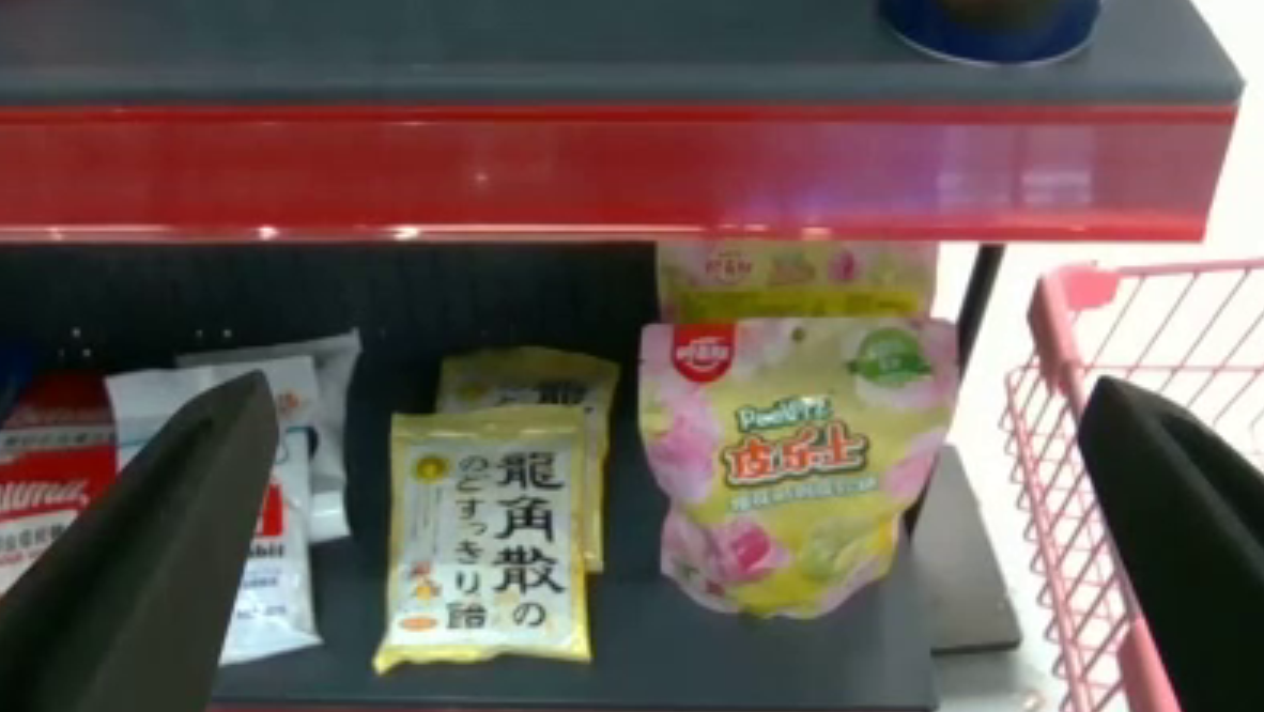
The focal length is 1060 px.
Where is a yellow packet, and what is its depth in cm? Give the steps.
Location: (486, 601)
Edge pixels: (394, 539), (580, 536)
Apparent size = sqrt((580 - 394)^2 + (539 - 536)^2) = 186 px
True size: about 12.2 cm
Depth = focal length * true size / apparent size = 1060 * 12.2 / 186 = 69.5 cm
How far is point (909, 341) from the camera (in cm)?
57.4
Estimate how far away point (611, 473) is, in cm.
76.2
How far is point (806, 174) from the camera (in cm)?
30.5
